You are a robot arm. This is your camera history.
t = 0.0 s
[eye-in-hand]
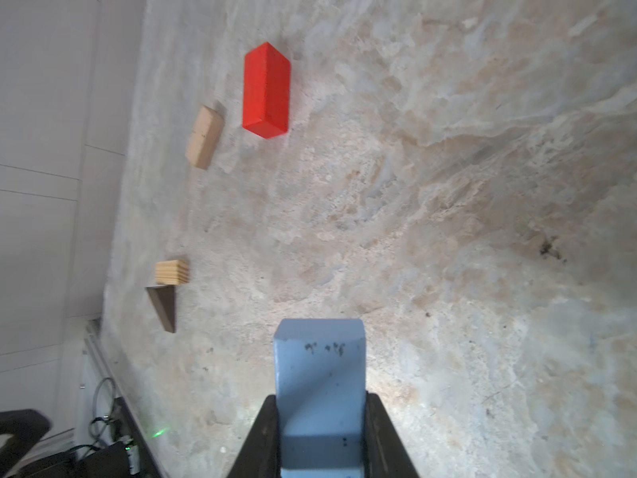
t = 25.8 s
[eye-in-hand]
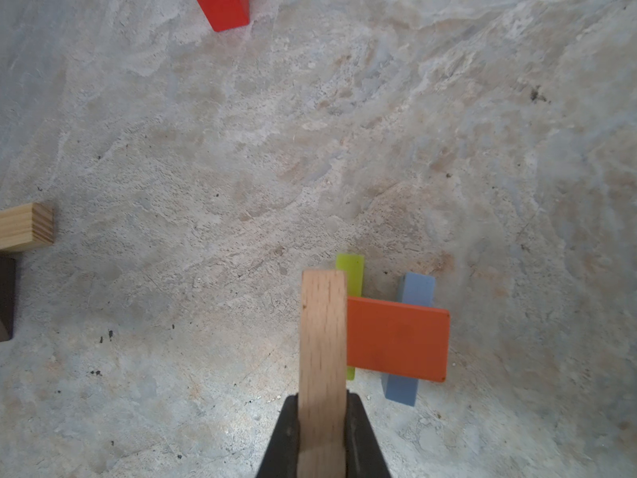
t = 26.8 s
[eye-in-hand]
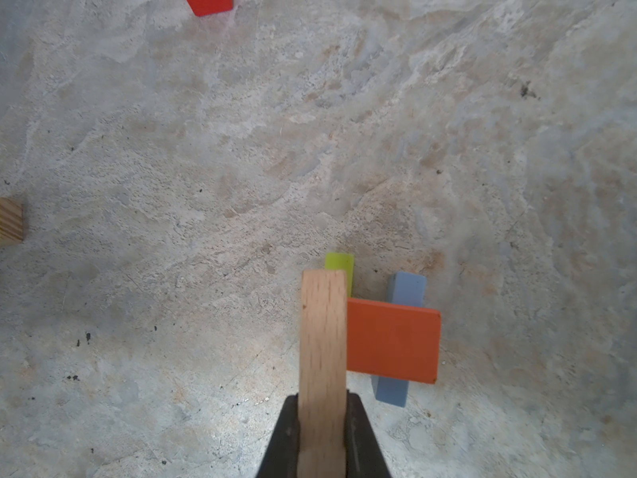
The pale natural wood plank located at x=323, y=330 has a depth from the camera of 8.0 centimeters.
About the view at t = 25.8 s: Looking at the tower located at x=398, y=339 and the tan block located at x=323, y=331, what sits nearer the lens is the tan block.
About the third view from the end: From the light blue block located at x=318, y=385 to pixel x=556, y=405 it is 13.6 centimeters.
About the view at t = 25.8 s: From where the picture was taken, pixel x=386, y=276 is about 16.6 centimeters away.
